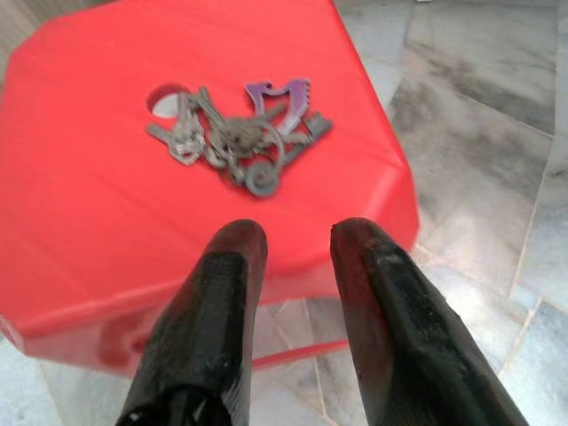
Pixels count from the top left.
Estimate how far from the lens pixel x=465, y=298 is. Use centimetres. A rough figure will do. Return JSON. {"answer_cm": 58}
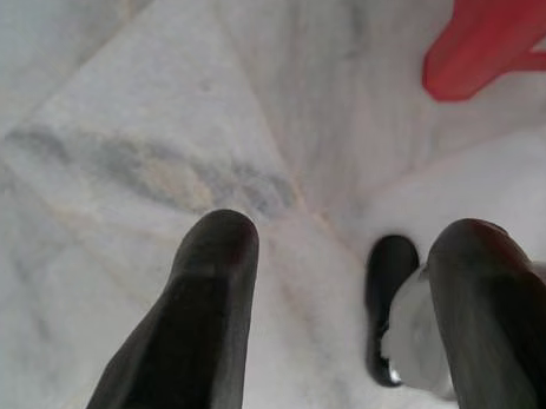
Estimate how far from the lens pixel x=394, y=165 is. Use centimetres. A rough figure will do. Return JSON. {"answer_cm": 63}
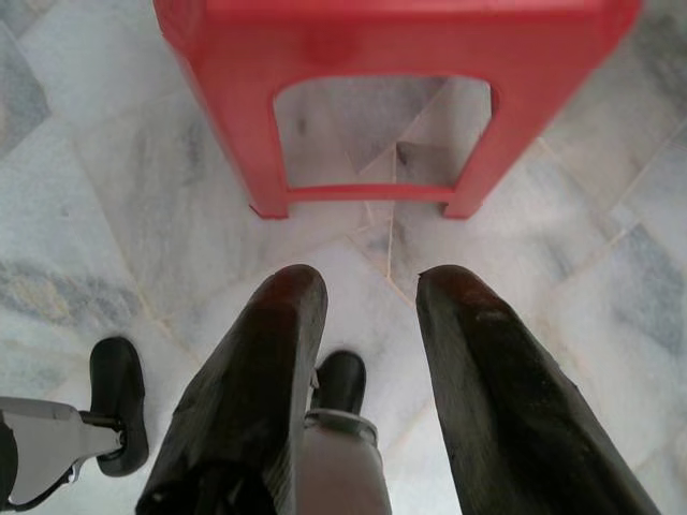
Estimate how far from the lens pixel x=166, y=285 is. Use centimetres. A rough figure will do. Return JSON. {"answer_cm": 65}
